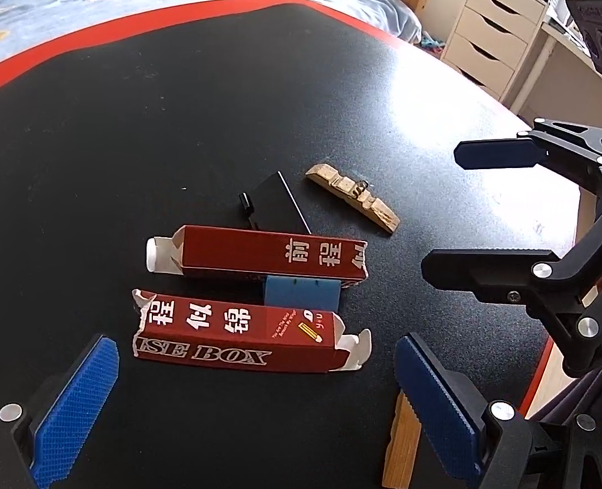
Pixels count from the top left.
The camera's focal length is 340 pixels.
how far away is the wooden clothespin @ (353,197) from the wooden stick @ (401,445)
=> 4.9 inches.
Tell me how far it is between the black clip @ (272,202) and the spot at (86,56).
=> 10.2 inches.
Estimate the real-world distance between the spot at (92,277) and the spot at (163,247).
=> 1.5 inches.
